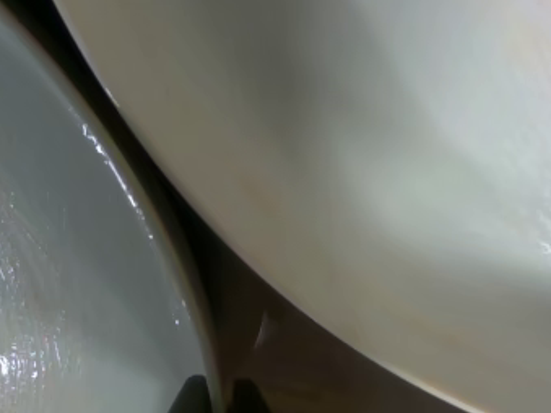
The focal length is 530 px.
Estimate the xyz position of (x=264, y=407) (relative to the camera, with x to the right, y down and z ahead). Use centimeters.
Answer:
(-0.2, 3.0, 7.9)

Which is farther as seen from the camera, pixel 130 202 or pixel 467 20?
pixel 130 202

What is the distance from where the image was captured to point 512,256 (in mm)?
84

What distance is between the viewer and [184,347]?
0.333 ft

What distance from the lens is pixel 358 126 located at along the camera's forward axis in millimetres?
81

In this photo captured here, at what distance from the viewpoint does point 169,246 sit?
0.095 metres

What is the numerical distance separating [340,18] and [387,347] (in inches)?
1.84

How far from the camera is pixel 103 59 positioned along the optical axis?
0.081 metres

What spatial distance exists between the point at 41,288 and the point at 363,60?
0.251 ft

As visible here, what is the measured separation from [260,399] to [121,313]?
0.036 m

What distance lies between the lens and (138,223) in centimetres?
9.4

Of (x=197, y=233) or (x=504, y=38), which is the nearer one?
(x=504, y=38)

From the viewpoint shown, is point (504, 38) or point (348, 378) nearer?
point (504, 38)

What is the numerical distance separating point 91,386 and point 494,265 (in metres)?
0.083

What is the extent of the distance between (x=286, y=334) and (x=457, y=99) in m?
0.056

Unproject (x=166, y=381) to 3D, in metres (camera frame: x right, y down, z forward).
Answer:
(-0.022, 0.035, 0.105)

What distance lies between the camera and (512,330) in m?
0.084

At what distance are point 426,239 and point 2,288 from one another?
85mm

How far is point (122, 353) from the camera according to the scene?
0.346ft

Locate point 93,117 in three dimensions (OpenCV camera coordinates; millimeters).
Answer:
(-31, -15, 87)

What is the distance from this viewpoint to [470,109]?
2.99 inches
